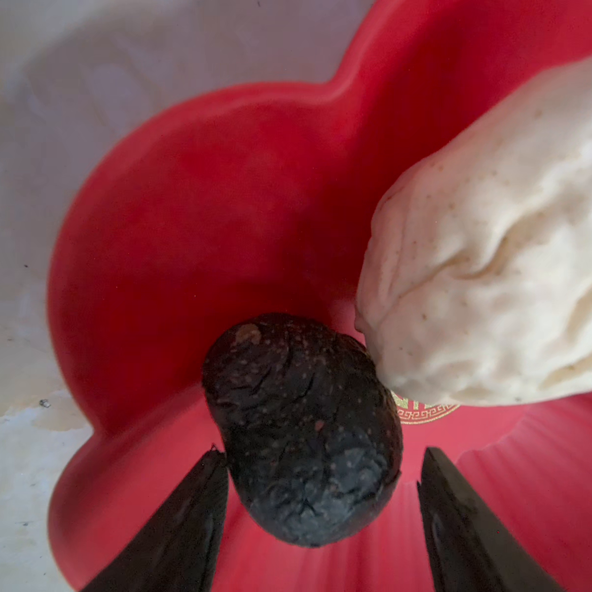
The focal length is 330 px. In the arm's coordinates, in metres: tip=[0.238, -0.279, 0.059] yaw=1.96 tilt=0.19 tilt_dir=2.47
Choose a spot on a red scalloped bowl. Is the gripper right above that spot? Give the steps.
Red scalloped bowl: pixel (158, 215)
Spot straight below the gripper: (318, 471)
Gap right in the picture ~ -0.032 m
Gap up in the picture ~ 0.069 m
Picture right, in the arm's axes = (cos(yaw), sin(yaw)) = (cos(1.96), sin(1.96)) = (-0.379, 0.925)
Picture up, in the arm's axes = (-sin(yaw), cos(yaw)) = (-0.925, -0.379)
Move = gap right * picture right + gap up * picture up = -0.032 * (-0.379, 0.925) + 0.069 * (-0.925, -0.379) = (-0.052, -0.056) m
Goal = tip + move = (0.238, -0.279) + (-0.052, -0.056) = (0.186, -0.335) m
Length of the move = sqrt((-0.052)**2 + (-0.056)**2) = 0.076 m
Lined up (within 0.02 m)? 0.076 >= 0.02, so no
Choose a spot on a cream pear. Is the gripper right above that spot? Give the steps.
Cream pear: pixel (523, 230)
Spot straight below the gripper: (318, 471)
Gap right in the picture ~ 0.034 m
Gap up in the picture ~ 0.068 m
Picture right, in the arm's axes = (cos(yaw), sin(yaw)) = (cos(1.96), sin(1.96)) = (-0.379, 0.925)
Picture up, in the arm's axes = (-sin(yaw), cos(yaw)) = (-0.925, -0.379)
Move = gap right * picture right + gap up * picture up = 0.034 * (-0.379, 0.925) + 0.068 * (-0.925, -0.379) = (-0.076, 0.006) m
Goal = tip + move = (0.238, -0.279) + (-0.076, 0.006) = (0.162, -0.273) m
Length of the move = sqrt((-0.076)**2 + 0.006**2) = 0.076 m
Lined up (within 0.02 m)? 0.076 >= 0.02, so no
